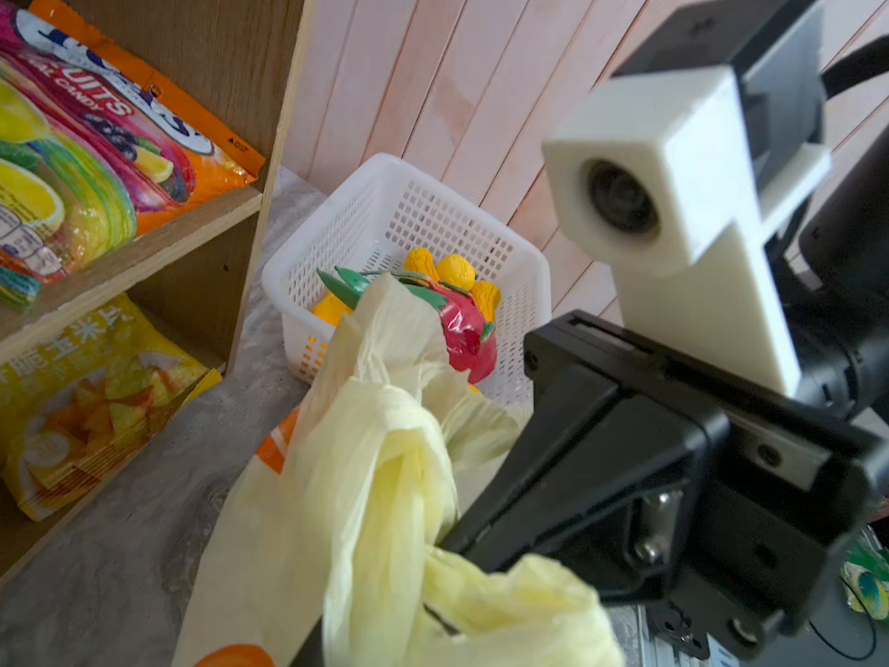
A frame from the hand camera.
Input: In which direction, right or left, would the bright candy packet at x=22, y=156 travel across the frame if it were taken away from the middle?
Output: left
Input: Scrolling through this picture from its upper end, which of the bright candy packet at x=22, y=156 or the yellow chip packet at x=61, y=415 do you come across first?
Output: the bright candy packet
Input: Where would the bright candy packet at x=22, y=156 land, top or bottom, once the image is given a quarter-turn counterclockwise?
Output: bottom
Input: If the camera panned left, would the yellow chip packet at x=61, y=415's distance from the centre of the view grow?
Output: no
